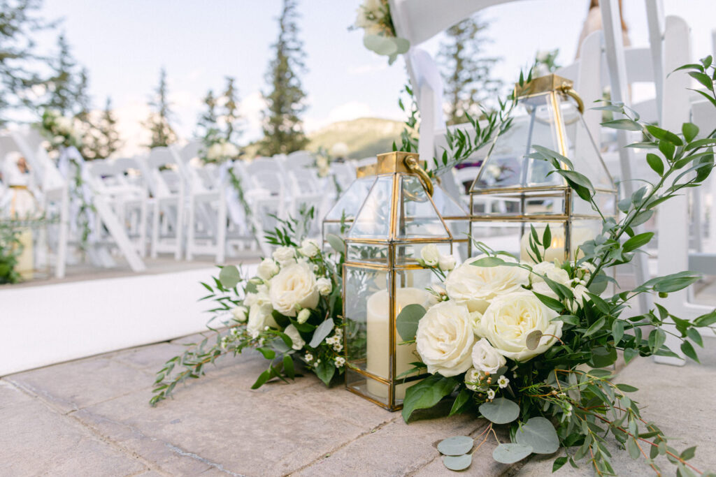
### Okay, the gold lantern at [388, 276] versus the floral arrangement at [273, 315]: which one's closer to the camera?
gold lantern

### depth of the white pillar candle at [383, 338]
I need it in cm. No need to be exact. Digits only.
63

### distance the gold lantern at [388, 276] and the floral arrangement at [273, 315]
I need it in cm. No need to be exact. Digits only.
22

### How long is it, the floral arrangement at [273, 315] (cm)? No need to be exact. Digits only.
35

